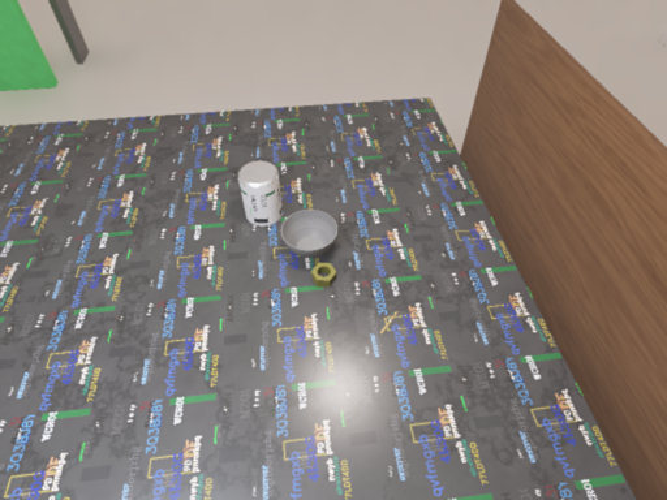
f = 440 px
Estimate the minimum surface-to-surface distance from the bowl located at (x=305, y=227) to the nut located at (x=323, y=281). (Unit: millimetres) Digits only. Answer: 14
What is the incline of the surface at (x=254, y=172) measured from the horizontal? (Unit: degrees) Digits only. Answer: 0
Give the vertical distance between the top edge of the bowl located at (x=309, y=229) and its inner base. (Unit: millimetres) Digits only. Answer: 47
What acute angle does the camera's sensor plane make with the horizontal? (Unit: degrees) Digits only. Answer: 41
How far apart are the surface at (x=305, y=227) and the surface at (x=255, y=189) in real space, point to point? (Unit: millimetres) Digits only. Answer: 120
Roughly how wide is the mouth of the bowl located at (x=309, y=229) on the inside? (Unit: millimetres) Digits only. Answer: 100
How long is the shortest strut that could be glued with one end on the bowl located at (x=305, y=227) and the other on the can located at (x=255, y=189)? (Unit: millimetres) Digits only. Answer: 44
